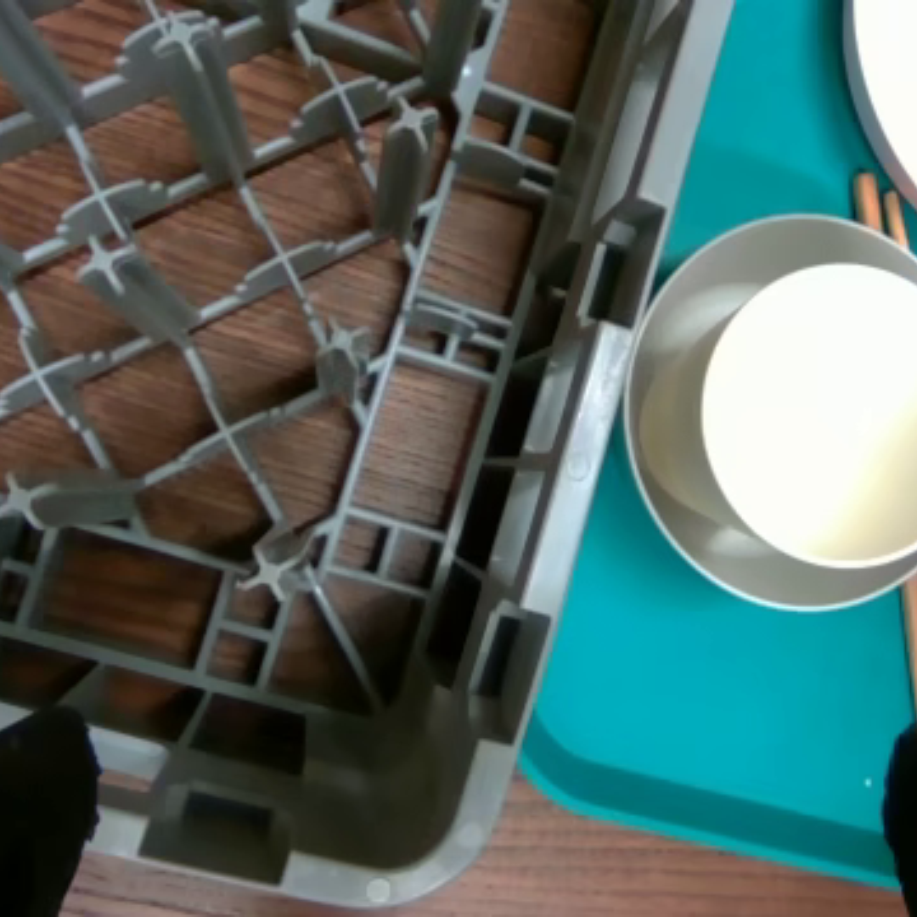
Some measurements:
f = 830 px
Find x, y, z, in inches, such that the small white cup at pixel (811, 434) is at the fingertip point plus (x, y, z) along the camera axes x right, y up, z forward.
(3.2, 1.6, 4.4)
